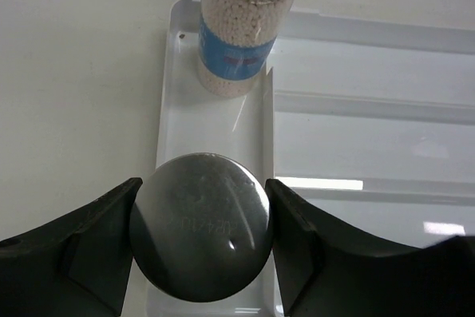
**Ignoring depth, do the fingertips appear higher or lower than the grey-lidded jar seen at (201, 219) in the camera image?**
The fingertips are higher in the camera image.

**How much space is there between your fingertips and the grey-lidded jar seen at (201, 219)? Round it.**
About 4 cm from the grey-lidded jar seen at (201, 219).

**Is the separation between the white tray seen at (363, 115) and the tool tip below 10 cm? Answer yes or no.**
No.

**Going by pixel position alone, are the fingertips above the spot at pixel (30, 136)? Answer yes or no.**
No.

